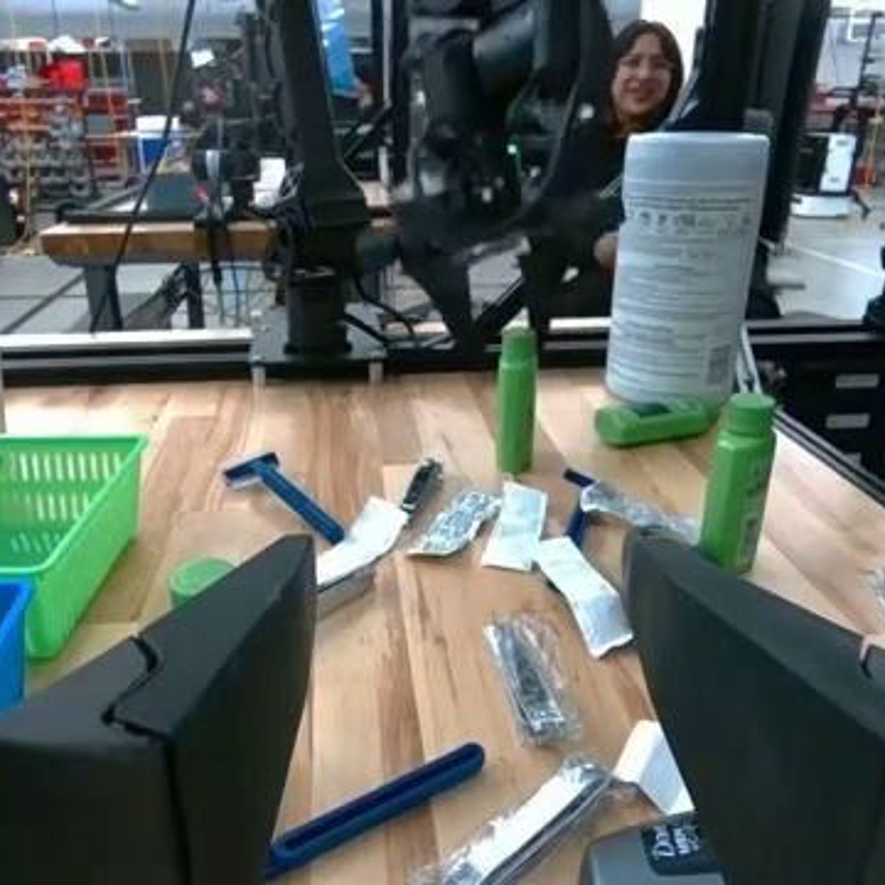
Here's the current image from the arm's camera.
The distance from the camera to the small green bottle located at x=743, y=451 is 40.0cm.
Measured left/right from the fingertips, the small green bottle located at x=743, y=451 sits 15.7cm right.
